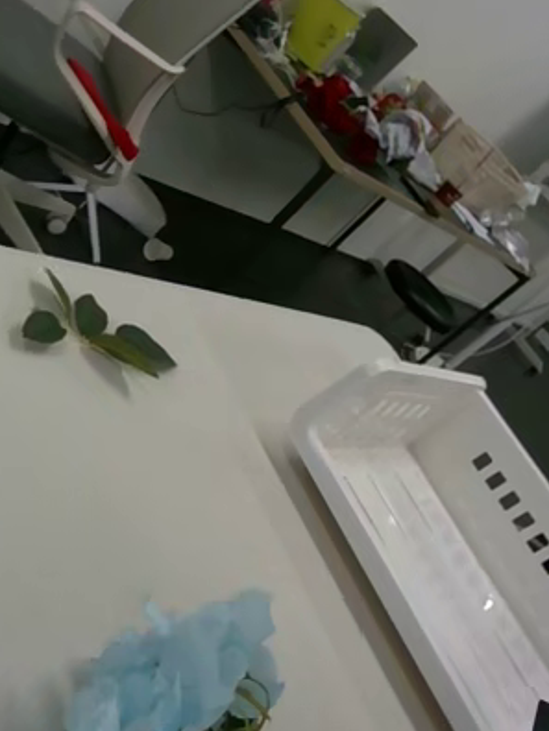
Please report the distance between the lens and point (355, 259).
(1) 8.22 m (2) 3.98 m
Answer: (2)
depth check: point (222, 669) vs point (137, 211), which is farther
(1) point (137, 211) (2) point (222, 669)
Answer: (1)
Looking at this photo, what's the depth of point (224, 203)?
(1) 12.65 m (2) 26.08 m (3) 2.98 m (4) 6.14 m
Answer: (3)
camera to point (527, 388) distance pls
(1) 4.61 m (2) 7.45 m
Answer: (1)
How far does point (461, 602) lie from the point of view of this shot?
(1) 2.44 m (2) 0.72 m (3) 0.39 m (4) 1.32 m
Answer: (2)
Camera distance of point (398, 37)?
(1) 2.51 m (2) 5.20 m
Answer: (1)
